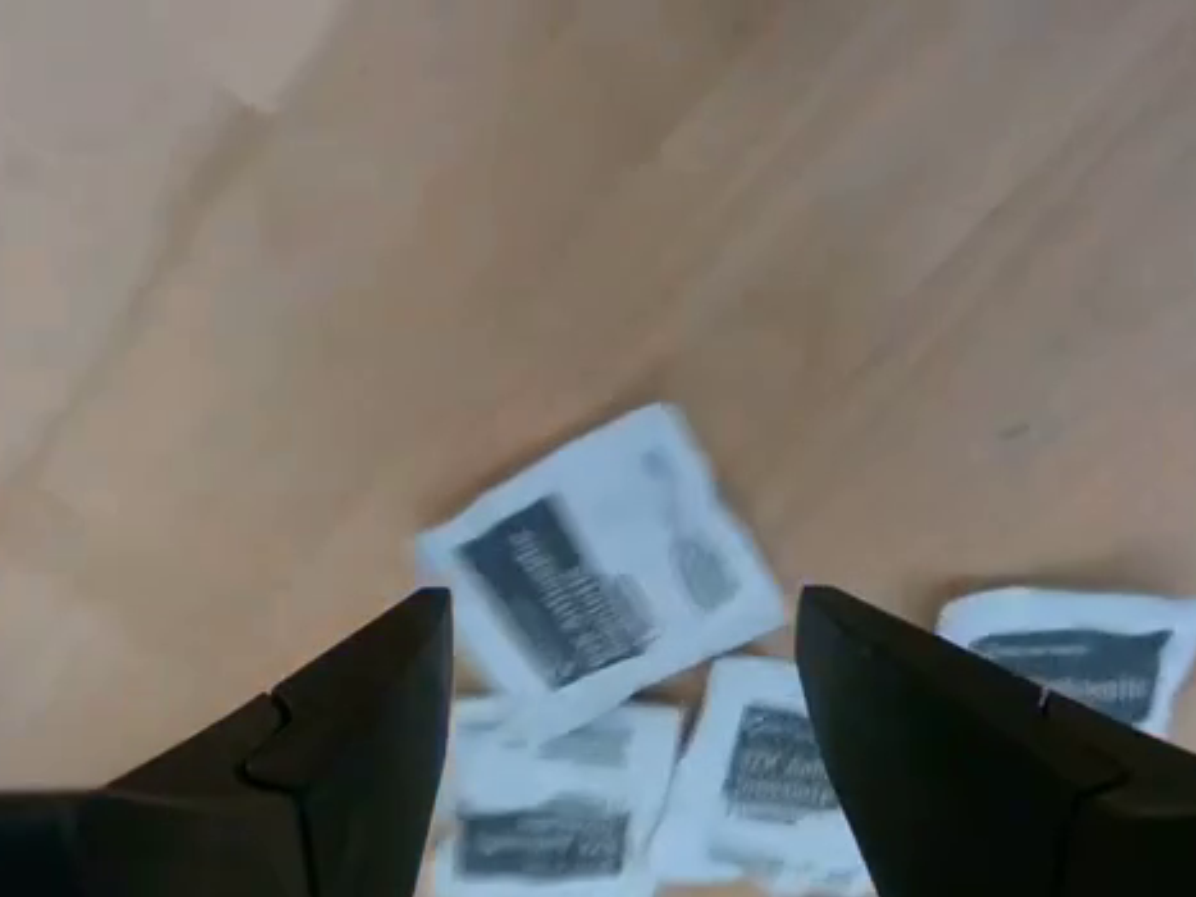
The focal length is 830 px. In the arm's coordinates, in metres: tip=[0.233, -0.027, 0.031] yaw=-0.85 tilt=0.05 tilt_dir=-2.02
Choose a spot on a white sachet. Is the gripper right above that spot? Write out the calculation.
White sachet: pixel (598, 562)
Where the gripper would land: (601, 506)
Gap right in the image ~ -0.001 m
Gap up in the image ~ -0.011 m
Image right, in the arm's axes = (cos(yaw), sin(yaw)) = (cos(-0.85), sin(-0.85)) = (0.660, -0.751)
Image up, in the arm's axes = (-sin(yaw), cos(yaw)) = (0.751, 0.660)
Move = gap right * image right + gap up * image up = -0.001 * (0.660, -0.751) + (-0.011) * (0.751, 0.660) = (-0.009, -0.007) m
Target = tip + move = (0.233, -0.027) + (-0.009, -0.007) = (0.224, -0.034) m
Distance to move = sqrt((-0.009)**2 + (-0.007)**2) = 0.011 m
Lined up (within 0.02 m)? 0.011 < 0.02, so yes
